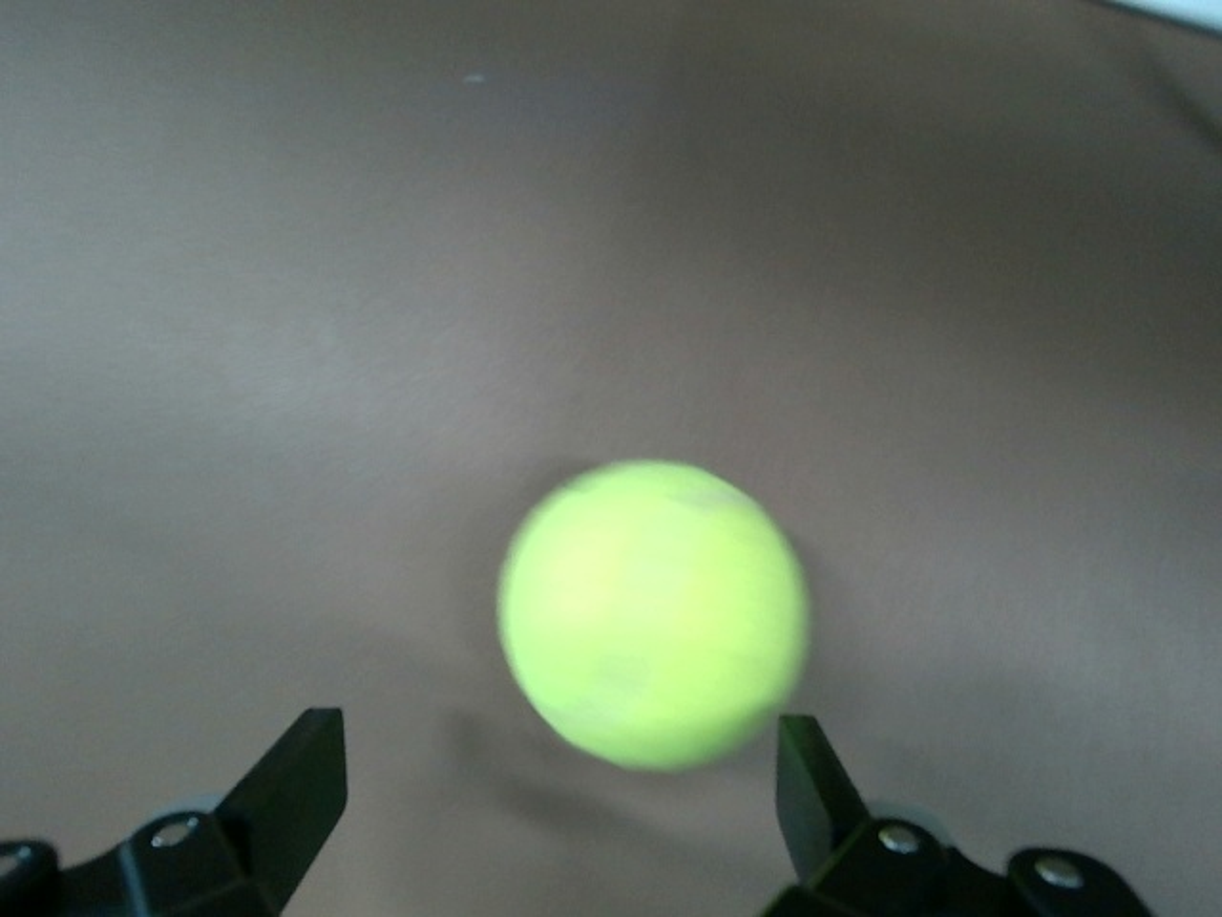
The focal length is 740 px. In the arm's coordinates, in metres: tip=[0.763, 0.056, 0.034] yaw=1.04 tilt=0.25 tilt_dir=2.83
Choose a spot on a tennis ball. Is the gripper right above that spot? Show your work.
Tennis ball: at (652, 616)
Going straight down, the gripper lands at: (567, 729)
Error right in the picture ≈ 0.020 m
Error up in the picture ≈ 0.026 m
Picture right, in the arm's axes = (cos(yaw), sin(yaw)) = (cos(1.04), sin(1.04)) = (0.506, 0.862)
Picture up, in the arm's axes = (-sin(yaw), cos(yaw)) = (-0.862, 0.506)
Move = error right × picture right + error up × picture up = 0.020 × (0.506, 0.862) + 0.026 × (-0.862, 0.506) = (-0.012, 0.030) m
Target = tip + move = (0.763, 0.056) + (-0.012, 0.030) = (0.751, 0.086) m
Length of the move = √((-0.012)² + 0.030²) = 0.032 m
Lined up (within 0.02 m)? 0.032 ≥ 0.02, so no
